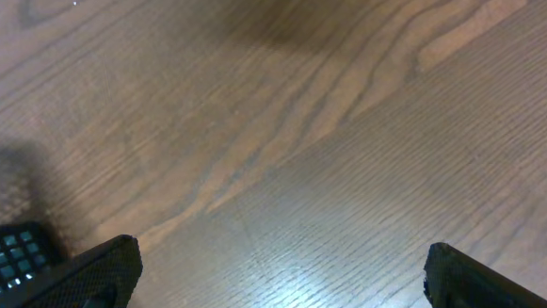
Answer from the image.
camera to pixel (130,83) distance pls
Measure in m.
~0.286 meters
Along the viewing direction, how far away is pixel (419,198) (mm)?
~255 millimeters
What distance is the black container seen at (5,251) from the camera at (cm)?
~26.2 centimeters
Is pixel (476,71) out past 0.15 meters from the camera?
yes
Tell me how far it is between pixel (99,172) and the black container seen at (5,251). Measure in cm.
~9.4 centimeters
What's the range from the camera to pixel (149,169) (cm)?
~28.5 centimeters
